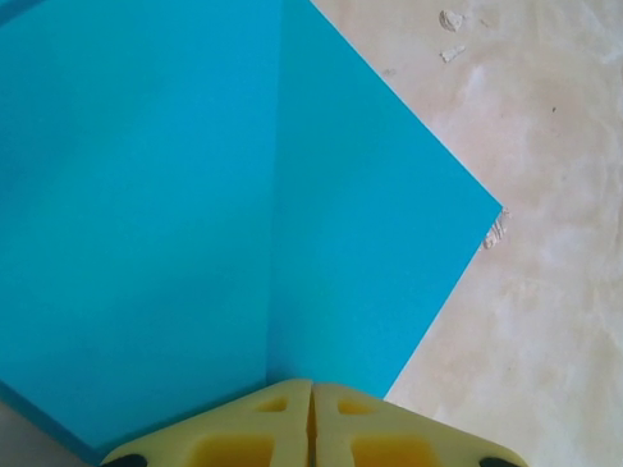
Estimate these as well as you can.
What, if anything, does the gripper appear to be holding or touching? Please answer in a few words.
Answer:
A blue sheet, possibly paper
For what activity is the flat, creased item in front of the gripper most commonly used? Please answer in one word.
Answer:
Crafting
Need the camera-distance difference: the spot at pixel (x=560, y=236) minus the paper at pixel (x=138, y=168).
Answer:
Something like 6.5 centimetres.
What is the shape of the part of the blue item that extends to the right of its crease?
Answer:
It tapers to a pointed corner, much like a triangle.
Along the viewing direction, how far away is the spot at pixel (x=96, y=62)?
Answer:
8.1 centimetres or so.
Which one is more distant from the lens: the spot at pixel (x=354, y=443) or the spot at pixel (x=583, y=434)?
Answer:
The spot at pixel (x=583, y=434) is the more distant one.
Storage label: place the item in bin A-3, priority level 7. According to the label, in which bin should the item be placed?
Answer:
The item should be placed in bin A-3.
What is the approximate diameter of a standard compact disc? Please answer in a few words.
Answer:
About 12 centimetres
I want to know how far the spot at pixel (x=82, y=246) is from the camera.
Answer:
It's 7.5 centimetres away.
